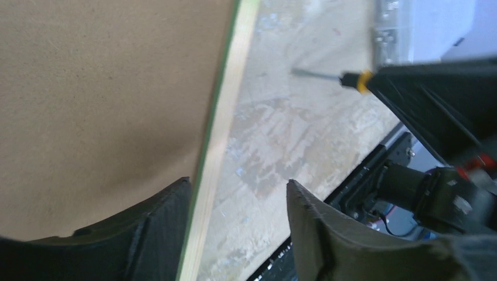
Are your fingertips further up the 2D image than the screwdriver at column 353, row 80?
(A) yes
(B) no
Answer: B
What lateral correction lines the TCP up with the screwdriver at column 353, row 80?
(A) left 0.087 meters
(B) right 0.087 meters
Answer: B
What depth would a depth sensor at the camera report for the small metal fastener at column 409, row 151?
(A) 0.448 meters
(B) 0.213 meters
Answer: A
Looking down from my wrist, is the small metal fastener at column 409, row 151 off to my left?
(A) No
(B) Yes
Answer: A
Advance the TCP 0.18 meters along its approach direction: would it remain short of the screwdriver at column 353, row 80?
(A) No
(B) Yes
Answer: A
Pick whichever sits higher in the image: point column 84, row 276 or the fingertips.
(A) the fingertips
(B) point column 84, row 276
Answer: A
